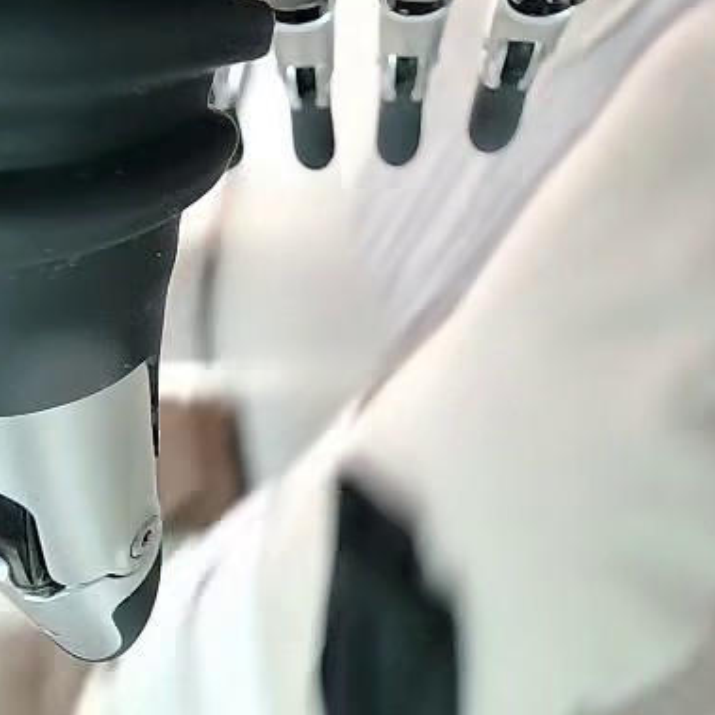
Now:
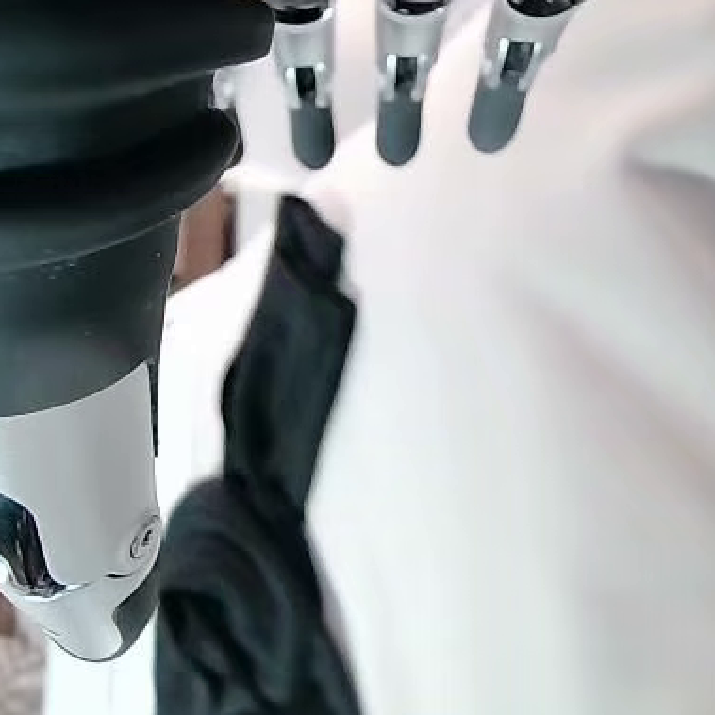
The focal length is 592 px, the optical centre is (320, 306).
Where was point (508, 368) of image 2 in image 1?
[645, 652]
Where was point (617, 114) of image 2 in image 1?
[645, 365]
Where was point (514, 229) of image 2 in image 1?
[593, 495]
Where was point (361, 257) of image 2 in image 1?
[443, 537]
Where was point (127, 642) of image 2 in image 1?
on the gripper
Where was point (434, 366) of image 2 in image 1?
[565, 659]
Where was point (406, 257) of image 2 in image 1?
[492, 534]
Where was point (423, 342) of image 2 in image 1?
[543, 630]
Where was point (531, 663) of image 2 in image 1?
out of view
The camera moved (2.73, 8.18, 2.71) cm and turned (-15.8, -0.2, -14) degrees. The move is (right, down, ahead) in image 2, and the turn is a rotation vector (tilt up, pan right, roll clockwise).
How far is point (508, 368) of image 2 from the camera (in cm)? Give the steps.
In image 1: (645, 652)
Lens distortion: small
Corrected for the turn = (645, 652) rotated by (15.8, 0.2, 14) degrees = (544, 518)
Disparity in y = 518 - 368 = 150 px
Pixels from centre = 518 - 306 = 212 px
Depth = (focal length * move down - pixels from centre * move ahead) / disparity = (592 * 8.18 - 212 * 2.71) / 150 = (4842.56 - 574.52) / 150 = 4268.04 / 150 = 28.5 cm
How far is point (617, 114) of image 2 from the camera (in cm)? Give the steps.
In image 1: (645, 365)
Lens distortion: small
Corrected for the turn = (645, 365) rotated by (15.8, 0.2, 14) degrees = (641, 280)
Disparity in y = 280 - 114 = 166 px
Pixels from centre = 280 - 306 = -26 px
Depth = (focal length * move down - pixels from centre * move ahead) / disparity = (592 * 8.18 - (-26) * 2.71) / 166 = (4842.56 - (-70.46)) / 166 = 4913.02 / 166 = 29.6 cm
